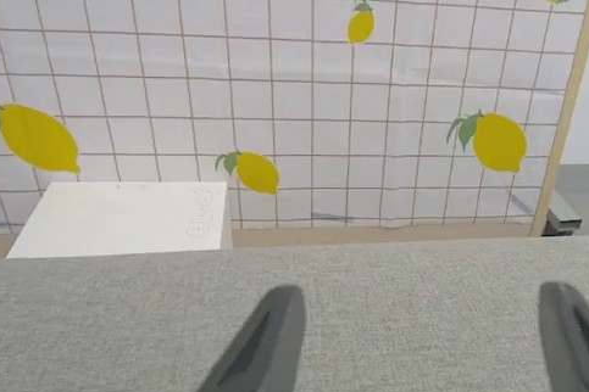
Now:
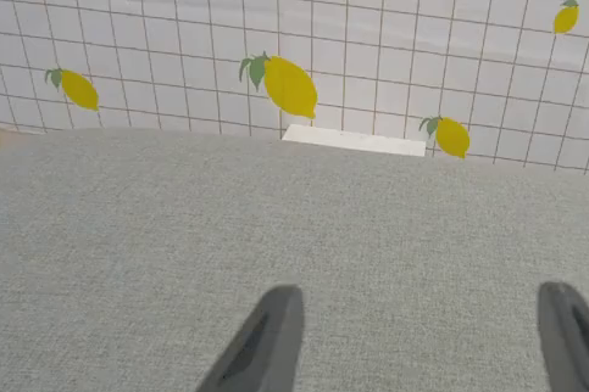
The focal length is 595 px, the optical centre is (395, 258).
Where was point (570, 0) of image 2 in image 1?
[362, 4]
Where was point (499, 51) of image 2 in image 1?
[292, 70]
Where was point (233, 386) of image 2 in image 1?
on the gripper
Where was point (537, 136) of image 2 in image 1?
[355, 160]
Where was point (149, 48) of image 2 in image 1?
out of view
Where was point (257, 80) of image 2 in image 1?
out of view
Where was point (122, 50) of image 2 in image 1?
out of view
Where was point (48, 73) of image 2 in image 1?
out of view
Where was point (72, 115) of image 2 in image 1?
out of view
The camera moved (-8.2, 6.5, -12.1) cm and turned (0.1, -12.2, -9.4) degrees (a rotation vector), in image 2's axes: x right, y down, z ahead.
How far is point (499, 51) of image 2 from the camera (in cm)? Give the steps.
Match in image 1: (292, 70)
Lens distortion: small
With the camera's turn undone = (292, 70) rotated by (-0.1, 12.2, 9.4) degrees = (451, 69)
Shift in x = 451 - 499 = -48 px
Pixels from centre = 451 - 395 = 56 px
Depth = (focal length · move right - pixels from centre · move ahead) / shift = (595 · (-8.2) - 56 · (-12.1)) / (-48) = (-4879 - (-677.6)) / (-48) = -4201.4 / (-48) = 87.5 cm
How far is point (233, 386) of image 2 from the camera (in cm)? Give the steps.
Match in image 1: it moves with the camera, so can't triangulate
Depth by eye ≈ 8.6 cm
